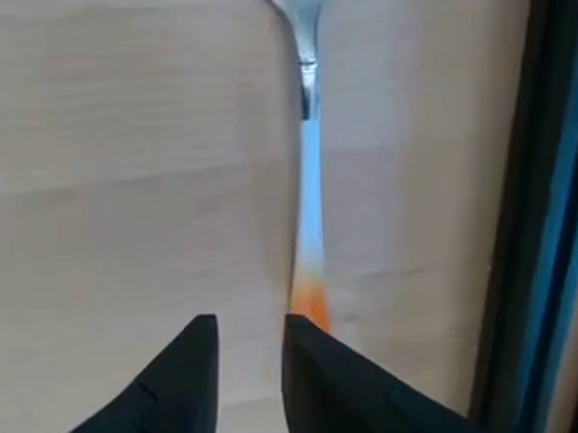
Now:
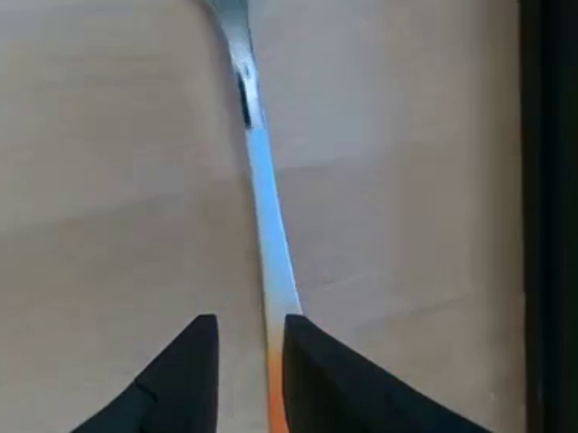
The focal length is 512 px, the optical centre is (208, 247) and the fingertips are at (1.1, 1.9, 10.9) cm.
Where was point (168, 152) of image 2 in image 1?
[237, 132]
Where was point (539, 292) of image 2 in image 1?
[502, 264]
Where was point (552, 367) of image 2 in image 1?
[501, 321]
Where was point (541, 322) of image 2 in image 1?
[499, 287]
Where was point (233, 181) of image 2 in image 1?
[284, 160]
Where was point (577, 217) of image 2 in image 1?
[541, 208]
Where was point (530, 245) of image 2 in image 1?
[501, 227]
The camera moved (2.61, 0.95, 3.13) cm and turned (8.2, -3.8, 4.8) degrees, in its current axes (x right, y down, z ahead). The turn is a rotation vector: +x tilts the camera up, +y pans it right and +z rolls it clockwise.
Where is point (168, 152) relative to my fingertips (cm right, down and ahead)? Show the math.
Match in image 1: (237, 132)
Lens distortion: small
Without the rotation = (237, 132) rotated by (-8.2, 3.8, -4.8) degrees = (264, 203)
Shift in x = 264 - 168 = 96 px
Pixels from centre = 264 - 208 = 56 px
Depth = (focal length * move right - pixels from centre * move ahead) / shift = (512 * 2.61 - 56 * 3.13) / 96 = (1336.32 - 175.28) / 96 = 1161.04 / 96 = 12.1 cm
Right of the camera = (x - centre x) * depth / focal length = (168 - 208) * 12.1 / 512 = -0.9 cm
Down from the camera = (y - centre y) * depth / focal length = (152 - 247) * 12.1 / 512 = -2.2 cm
From the fingertips = (right, down, depth) - fingertips = (-0.9, -2.2, 12.1) - (1.1, 1.9, 10.9) = (-2.0, -4.1, 1.2) cm
Is that point where the fingertips would close? no
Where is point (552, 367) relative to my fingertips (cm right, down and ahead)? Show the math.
Match in image 1: (501, 321)
Lens distortion: small
Without the rotation = (501, 321) rotated by (-8.2, 3.8, -4.8) degrees = (566, 374)
Shift in x = 566 - 552 = 14 px
Pixels from centre = 566 - 208 = 358 px
Depth = (focal length * move right - pixels from centre * move ahead) / shift = (512 * 2.61 - 358 * 3.13) / 14 = (1336.32 - 1120.54) / 14 = 215.78 / 14 = 15.4 cm
Right of the camera = (x - centre x) * depth / focal length = (552 - 208) * 15.4 / 512 = 10.3 cm
Down from the camera = (y - centre y) * depth / focal length = (367 - 247) * 15.4 / 512 = 3.6 cm
From the fingertips = (right, down, depth) - fingertips = (10.3, 3.6, 15.4) - (1.1, 1.9, 10.9) = (9.2, 1.7, 4.5) cm
Is that point where the fingertips would close? no
